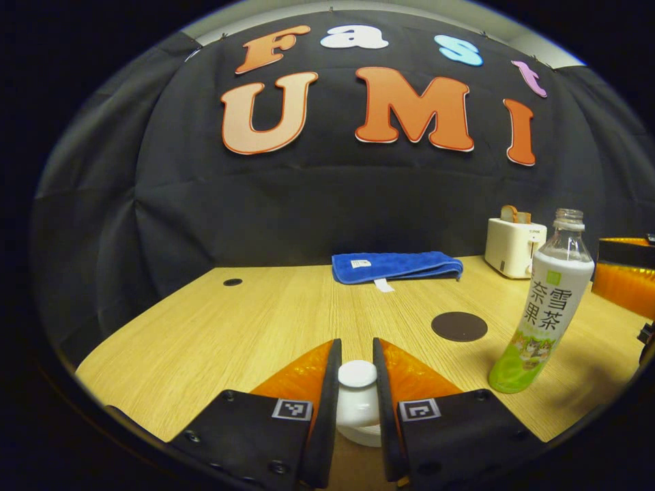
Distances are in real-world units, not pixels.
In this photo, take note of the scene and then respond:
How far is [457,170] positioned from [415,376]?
0.677 m

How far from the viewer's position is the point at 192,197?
0.592 meters

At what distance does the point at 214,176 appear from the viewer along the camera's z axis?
57.9cm

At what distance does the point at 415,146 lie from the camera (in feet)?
1.800

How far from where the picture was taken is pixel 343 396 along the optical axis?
86mm

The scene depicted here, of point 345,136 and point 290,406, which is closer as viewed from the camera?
point 290,406

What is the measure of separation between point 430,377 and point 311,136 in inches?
25.21

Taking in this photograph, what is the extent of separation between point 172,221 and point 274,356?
0.616 m

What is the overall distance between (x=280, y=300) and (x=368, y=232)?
1.138 ft

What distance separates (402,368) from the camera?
0.320 feet

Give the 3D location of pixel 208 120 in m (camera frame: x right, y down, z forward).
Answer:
(-0.406, -0.458, 0.521)

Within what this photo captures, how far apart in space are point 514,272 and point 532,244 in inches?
3.79

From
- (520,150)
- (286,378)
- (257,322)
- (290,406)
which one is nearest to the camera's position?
(290,406)

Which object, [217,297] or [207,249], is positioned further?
[207,249]

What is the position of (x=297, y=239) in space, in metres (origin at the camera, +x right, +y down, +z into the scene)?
(-0.093, -0.022, 0.660)

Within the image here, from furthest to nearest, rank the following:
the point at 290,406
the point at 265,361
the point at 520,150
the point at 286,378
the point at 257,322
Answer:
the point at 520,150 → the point at 257,322 → the point at 265,361 → the point at 286,378 → the point at 290,406

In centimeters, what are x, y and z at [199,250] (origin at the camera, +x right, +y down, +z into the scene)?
(-44.1, 1.8, 65.7)

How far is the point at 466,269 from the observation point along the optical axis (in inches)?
20.86

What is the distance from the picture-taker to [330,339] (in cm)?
31.2

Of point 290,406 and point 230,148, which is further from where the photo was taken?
point 230,148

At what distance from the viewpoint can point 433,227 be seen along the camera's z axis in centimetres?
63.0

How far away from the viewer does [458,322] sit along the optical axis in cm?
29.8

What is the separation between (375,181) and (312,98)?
35.2 cm
